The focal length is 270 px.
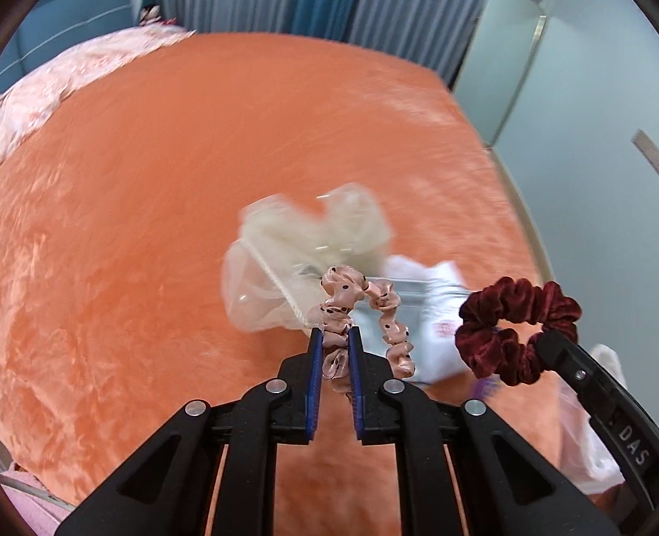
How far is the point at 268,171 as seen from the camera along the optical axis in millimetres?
344

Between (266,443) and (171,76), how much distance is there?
0.899 metres

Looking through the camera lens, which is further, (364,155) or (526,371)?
(364,155)

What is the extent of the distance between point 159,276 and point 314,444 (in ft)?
0.711

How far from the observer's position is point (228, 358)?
8.18 inches

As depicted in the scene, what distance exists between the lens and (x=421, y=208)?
35.9cm

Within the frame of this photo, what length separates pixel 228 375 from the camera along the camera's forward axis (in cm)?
19.9

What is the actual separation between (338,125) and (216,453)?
509 mm

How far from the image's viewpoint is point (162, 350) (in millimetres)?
195

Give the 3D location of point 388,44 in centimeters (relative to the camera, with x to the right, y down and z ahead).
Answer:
(39.0, -151.1, 128.9)

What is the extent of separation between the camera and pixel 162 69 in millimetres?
576

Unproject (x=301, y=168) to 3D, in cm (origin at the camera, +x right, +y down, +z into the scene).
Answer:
(-4.1, -14.1, 35.8)

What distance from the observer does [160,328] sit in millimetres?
205

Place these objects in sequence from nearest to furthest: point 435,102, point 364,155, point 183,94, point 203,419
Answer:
point 203,419 → point 364,155 → point 183,94 → point 435,102

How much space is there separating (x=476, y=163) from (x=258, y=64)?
2.269 feet

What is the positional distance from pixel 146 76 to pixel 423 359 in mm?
1037

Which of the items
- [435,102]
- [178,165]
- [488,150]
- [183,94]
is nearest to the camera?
[178,165]

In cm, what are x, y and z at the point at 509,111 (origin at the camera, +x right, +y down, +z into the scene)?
(137.3, -120.4, 142.7)

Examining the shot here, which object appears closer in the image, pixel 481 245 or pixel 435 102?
pixel 481 245

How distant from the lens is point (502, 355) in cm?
12.8

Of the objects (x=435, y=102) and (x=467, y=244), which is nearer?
(x=467, y=244)

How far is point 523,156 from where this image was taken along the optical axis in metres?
1.312
